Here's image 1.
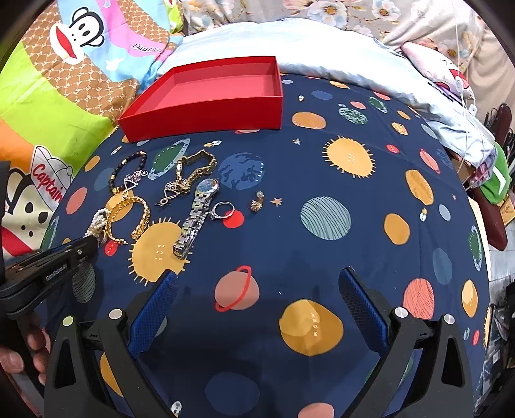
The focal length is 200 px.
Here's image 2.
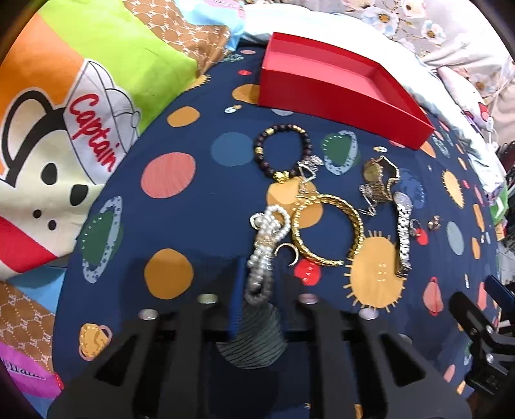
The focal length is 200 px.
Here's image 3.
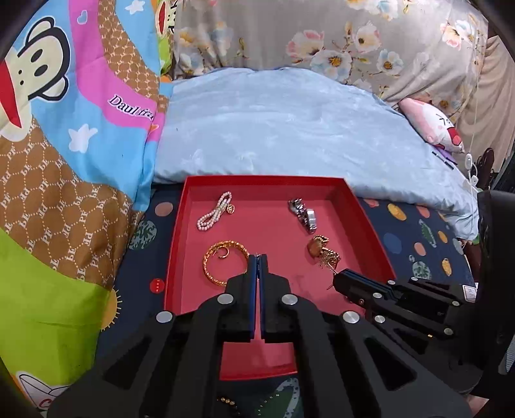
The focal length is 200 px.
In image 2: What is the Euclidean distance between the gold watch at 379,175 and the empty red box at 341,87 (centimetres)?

10.1 centimetres.

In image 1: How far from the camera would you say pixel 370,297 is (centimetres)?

7.7 centimetres.

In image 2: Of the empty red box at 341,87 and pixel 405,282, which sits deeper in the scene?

The empty red box at 341,87.

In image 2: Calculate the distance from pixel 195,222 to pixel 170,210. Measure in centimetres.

2.3 centimetres.

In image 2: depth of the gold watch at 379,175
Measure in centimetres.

16.1 centimetres.

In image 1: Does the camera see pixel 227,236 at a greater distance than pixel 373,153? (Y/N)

N.

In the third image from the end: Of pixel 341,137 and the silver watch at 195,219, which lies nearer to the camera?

The silver watch at 195,219.

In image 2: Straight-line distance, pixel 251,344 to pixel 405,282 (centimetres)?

14.1 centimetres.

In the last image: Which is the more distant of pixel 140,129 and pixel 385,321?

Pixel 140,129.

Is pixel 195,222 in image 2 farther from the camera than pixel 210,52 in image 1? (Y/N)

N.

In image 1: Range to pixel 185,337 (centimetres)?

13.1 centimetres.

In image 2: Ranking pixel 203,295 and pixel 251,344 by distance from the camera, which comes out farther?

Pixel 251,344.

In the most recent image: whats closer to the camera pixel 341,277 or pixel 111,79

Pixel 341,277.

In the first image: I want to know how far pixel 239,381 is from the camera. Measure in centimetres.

11.3 centimetres.

